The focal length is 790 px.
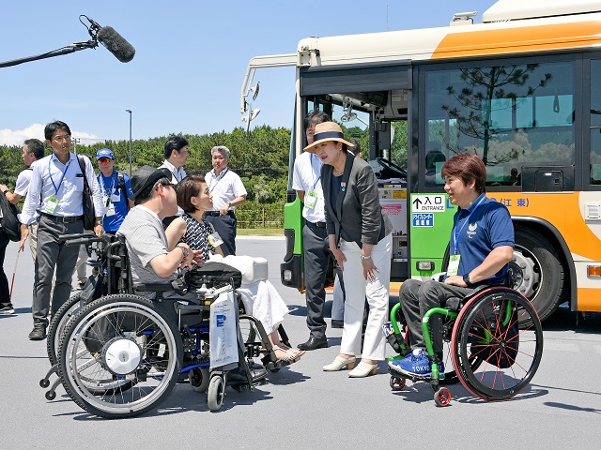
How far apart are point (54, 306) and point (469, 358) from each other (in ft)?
12.7

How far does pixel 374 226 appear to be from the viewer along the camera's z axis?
18.7 ft

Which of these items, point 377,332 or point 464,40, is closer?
point 377,332

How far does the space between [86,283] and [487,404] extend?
2.72 m

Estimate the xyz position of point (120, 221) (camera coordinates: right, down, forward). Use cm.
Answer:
(-210, -4, 920)

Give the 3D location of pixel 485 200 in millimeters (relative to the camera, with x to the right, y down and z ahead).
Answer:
(1222, -165, 5224)

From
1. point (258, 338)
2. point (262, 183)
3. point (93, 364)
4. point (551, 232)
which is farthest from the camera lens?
point (262, 183)

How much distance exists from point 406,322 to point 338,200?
111cm

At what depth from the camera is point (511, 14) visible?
7.90 m

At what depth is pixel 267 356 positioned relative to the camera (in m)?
5.44

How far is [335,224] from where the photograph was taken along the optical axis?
6.05 meters

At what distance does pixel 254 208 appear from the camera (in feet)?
135

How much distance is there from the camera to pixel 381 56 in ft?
26.8

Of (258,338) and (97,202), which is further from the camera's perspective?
(97,202)

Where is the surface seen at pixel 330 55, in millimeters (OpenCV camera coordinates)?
(315, -1808, 8401)

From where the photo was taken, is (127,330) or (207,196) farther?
(207,196)

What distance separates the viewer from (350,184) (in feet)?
19.2

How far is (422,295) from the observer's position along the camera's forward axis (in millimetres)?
5111

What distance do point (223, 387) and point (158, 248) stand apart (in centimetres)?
96

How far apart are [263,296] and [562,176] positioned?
11.3ft

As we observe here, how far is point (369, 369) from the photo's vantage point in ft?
19.2

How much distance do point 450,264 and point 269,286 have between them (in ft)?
4.26

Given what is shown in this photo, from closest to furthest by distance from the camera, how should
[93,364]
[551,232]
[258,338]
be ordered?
[93,364] → [258,338] → [551,232]
